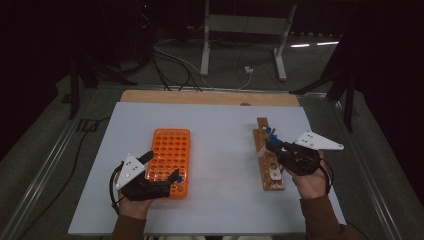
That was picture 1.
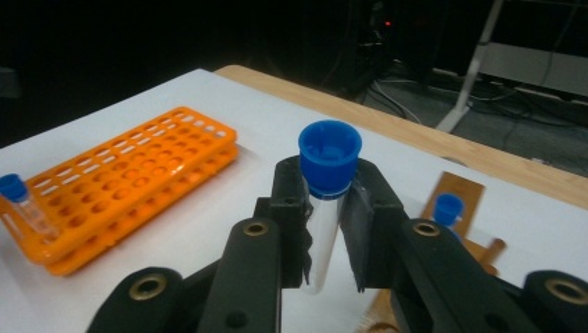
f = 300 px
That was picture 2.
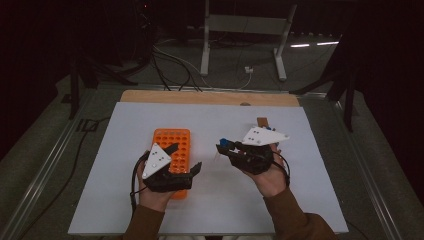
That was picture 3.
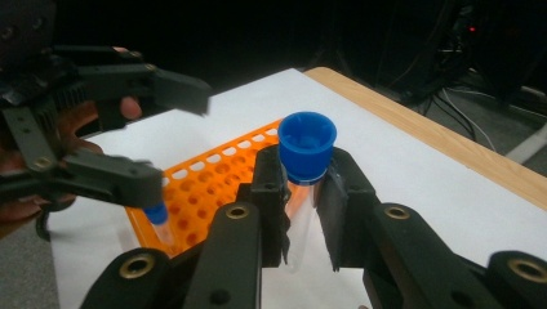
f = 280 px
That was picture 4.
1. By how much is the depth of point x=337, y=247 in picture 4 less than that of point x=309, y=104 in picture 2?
49.7 centimetres
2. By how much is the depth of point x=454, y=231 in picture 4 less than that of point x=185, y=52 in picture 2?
102.4 centimetres
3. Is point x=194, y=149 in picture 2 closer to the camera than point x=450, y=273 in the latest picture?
no
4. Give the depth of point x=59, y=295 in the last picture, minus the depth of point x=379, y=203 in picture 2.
20.5 centimetres
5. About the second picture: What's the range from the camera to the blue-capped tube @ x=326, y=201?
~7.6 centimetres
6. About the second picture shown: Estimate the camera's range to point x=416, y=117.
~166.8 centimetres
